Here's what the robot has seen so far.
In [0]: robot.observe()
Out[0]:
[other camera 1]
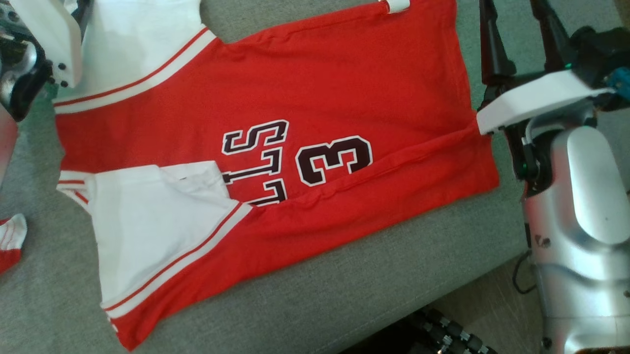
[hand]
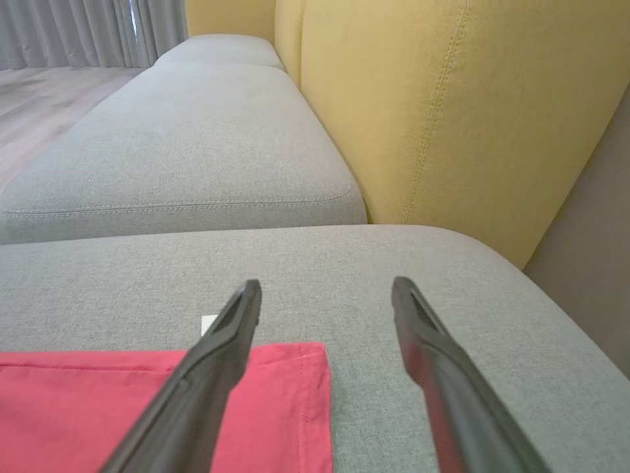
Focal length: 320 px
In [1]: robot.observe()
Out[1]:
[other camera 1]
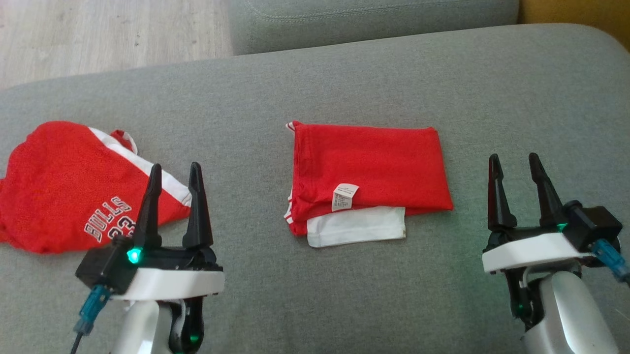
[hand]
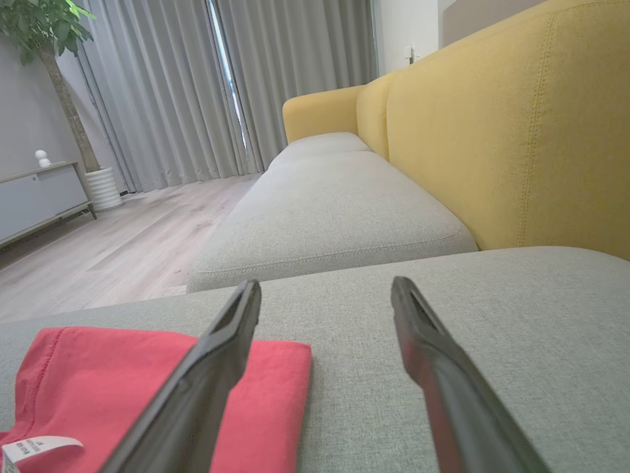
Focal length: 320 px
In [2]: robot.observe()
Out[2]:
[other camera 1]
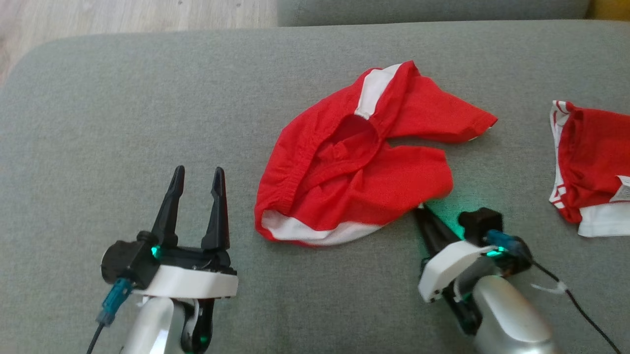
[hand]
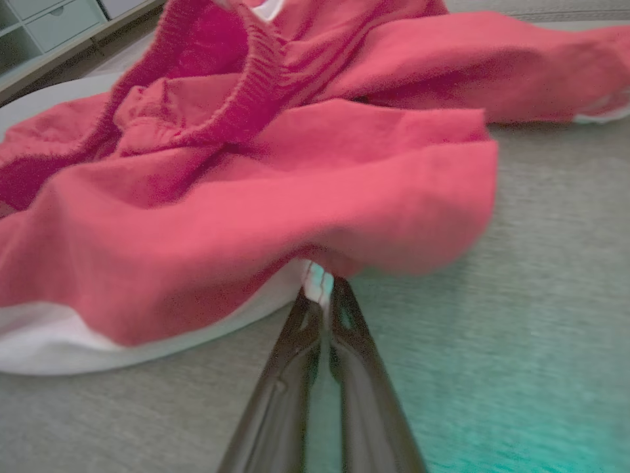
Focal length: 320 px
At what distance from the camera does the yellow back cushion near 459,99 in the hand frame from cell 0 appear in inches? 15.8 inches
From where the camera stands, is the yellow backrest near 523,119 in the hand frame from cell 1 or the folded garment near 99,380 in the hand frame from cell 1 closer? The folded garment
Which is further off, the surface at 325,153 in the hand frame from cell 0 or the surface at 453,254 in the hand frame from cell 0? The surface at 325,153 in the hand frame from cell 0
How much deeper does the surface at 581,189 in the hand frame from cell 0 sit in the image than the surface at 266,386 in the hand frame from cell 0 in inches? 12.9 inches
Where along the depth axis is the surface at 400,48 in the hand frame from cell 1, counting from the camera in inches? 89.0 inches
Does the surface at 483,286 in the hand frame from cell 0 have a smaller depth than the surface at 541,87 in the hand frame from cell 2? No
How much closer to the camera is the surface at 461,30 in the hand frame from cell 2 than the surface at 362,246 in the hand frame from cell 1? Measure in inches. 17.2 inches
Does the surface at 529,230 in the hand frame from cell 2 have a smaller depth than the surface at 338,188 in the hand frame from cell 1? Yes
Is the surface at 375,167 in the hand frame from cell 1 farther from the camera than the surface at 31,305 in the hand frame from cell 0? Yes
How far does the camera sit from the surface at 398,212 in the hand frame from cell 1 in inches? 25.4 inches
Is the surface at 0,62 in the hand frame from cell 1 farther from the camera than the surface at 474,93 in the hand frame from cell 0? Yes
